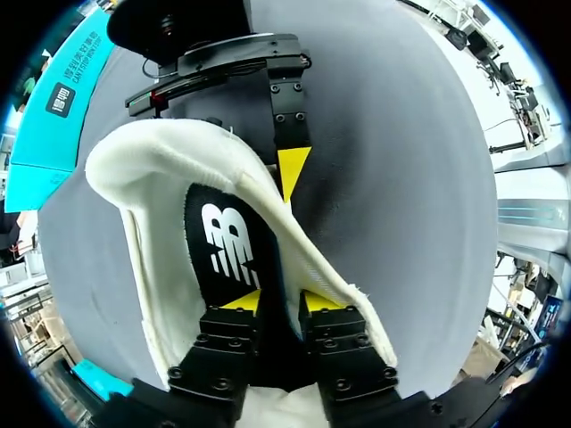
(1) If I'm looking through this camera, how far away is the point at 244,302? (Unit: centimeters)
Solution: ~9.6 centimeters
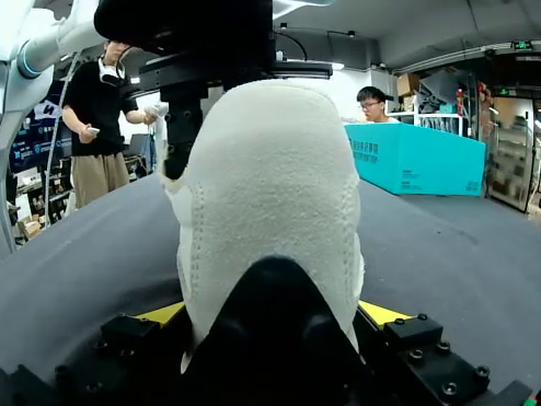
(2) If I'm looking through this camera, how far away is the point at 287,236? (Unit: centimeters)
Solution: ~7.8 centimeters
